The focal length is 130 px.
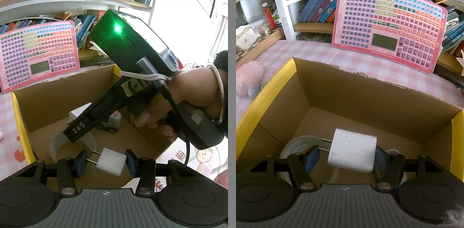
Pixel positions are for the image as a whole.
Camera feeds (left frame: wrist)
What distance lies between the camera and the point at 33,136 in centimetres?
25.1

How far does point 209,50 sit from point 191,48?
101.8cm

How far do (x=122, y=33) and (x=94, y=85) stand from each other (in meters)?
0.219

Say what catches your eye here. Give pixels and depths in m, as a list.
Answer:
- toy car (112, 120): 0.283 m
- small white plug (111, 161): 0.125 m
- cardboard box (19, 119): 0.141 m

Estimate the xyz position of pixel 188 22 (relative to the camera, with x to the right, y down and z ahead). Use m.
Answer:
(1.000, -1.218, 1.201)

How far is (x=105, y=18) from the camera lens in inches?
3.26

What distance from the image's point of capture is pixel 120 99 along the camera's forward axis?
116 mm

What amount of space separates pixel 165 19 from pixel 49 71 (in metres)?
1.245

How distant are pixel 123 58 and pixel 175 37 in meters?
1.633

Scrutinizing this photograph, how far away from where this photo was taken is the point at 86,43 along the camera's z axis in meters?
0.559

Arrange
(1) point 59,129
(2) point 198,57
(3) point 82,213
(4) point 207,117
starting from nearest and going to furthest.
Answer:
1. (3) point 82,213
2. (4) point 207,117
3. (1) point 59,129
4. (2) point 198,57

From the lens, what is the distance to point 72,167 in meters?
0.090

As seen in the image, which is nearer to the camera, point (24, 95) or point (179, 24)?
point (24, 95)

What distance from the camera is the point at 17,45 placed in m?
0.308

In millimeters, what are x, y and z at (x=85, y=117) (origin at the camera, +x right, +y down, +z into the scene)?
(-28, 3, 125)

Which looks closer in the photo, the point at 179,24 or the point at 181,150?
the point at 181,150

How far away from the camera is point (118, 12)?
0.279 ft

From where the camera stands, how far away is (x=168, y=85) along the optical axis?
0.111m
